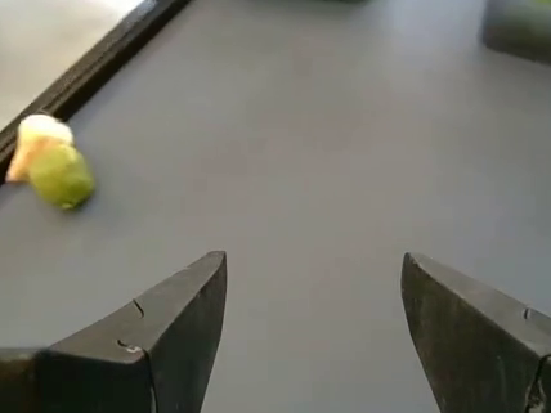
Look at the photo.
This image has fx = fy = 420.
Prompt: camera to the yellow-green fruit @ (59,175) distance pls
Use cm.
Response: 33.1cm, roughly.

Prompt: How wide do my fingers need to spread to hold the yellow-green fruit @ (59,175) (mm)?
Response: Maybe 52mm.

